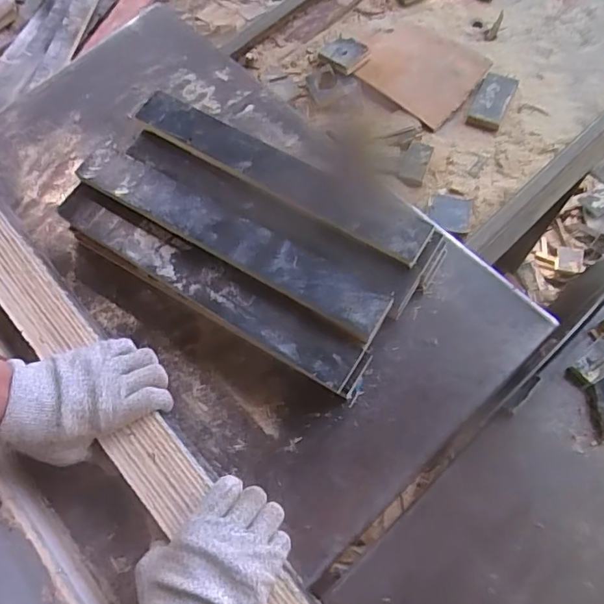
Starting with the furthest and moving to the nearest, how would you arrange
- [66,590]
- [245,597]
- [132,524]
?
[132,524] → [66,590] → [245,597]

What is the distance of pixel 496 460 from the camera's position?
49.3 centimetres

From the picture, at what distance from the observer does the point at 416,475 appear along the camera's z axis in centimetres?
49.9

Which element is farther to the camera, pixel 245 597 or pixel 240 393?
pixel 240 393

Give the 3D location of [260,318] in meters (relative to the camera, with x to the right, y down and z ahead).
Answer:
(-0.042, 0.017, 0.518)

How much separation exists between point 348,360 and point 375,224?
0.151m

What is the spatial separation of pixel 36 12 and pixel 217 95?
1.557 meters

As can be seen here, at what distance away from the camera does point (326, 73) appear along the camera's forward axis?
2.578 feet

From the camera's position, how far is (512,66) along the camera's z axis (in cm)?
76.0

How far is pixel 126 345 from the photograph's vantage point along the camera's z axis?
519 mm

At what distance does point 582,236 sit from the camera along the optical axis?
1.108m

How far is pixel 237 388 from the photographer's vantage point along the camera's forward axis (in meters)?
0.548

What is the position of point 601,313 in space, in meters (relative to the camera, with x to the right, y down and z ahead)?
(0.311, 0.012, 0.537)

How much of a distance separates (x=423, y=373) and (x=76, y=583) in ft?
1.238

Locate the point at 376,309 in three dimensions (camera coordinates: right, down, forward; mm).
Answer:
(70, 7, 487)

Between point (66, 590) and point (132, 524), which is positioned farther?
point (132, 524)

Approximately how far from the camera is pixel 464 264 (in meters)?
0.567

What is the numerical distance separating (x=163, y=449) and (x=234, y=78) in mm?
511

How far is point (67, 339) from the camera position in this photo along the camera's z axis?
0.539m

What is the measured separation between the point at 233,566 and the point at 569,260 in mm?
979

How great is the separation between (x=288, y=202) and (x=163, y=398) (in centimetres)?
24.6

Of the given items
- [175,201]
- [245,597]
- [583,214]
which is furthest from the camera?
[583,214]
